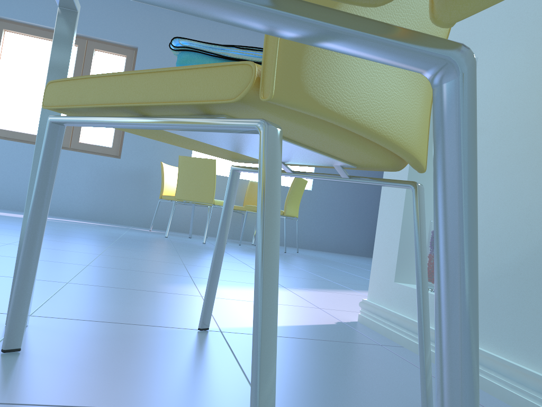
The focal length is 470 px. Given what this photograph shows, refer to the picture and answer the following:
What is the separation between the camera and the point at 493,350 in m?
0.79

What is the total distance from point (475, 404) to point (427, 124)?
1.71 feet

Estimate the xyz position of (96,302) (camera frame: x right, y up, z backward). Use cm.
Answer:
(-39, -22, -104)

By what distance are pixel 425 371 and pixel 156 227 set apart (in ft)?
15.9

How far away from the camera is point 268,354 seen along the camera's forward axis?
0.38 m

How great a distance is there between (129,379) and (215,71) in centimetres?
41

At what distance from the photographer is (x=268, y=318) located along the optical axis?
15.1 inches

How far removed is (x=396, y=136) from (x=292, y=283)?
57.2 inches

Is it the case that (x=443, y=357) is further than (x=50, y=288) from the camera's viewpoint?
No

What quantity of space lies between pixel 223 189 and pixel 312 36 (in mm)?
5251

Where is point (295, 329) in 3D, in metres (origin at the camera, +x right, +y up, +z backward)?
(0.05, -0.28, -1.05)

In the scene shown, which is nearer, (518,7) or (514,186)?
(514,186)

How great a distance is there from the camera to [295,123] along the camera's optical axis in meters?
0.49

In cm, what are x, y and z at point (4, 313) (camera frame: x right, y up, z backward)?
(-48, -20, -84)

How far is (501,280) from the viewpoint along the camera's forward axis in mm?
801

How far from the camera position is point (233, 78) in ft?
1.43

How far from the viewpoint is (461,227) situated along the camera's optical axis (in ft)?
0.67

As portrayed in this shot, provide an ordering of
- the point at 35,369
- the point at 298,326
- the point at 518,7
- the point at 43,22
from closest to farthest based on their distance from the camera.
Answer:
the point at 35,369 → the point at 518,7 → the point at 298,326 → the point at 43,22

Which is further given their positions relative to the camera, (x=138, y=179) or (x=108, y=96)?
(x=138, y=179)

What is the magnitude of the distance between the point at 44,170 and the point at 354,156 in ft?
1.38

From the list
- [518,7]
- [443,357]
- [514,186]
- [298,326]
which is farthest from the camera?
[298,326]

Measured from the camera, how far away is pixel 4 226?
2758 mm

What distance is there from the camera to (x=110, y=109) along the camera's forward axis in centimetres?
57
